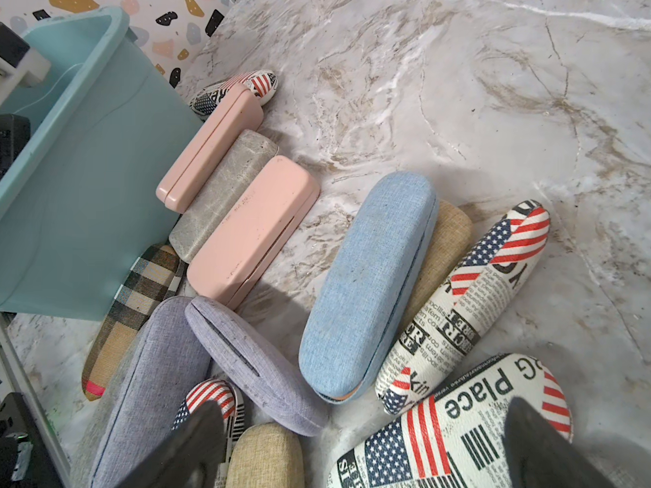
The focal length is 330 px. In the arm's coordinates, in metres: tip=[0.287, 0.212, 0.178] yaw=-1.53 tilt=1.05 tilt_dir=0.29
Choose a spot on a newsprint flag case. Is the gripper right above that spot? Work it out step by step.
Newsprint flag case: pixel (439, 450)
Where the gripper would land: (448, 427)
Error right in the picture ≈ -0.007 m
Error up in the picture ≈ -0.012 m
Picture right, in the arm's axes = (cos(yaw), sin(yaw)) = (cos(-1.53), sin(-1.53)) = (0.041, -0.999)
Picture up, in the arm's axes = (-sin(yaw), cos(yaw)) = (0.999, 0.041)
Move = error right × picture right + error up × picture up = -0.007 × (0.041, -0.999) + (-0.012) × (0.999, 0.041) = (-0.012, 0.007) m
Goal = tip + move = (0.287, 0.212) + (-0.012, 0.007) = (0.275, 0.219) m
Length of the move = √((-0.012)² + 0.007²) = 0.014 m
Lined up (within 0.02 m)? 0.014 < 0.02, so yes
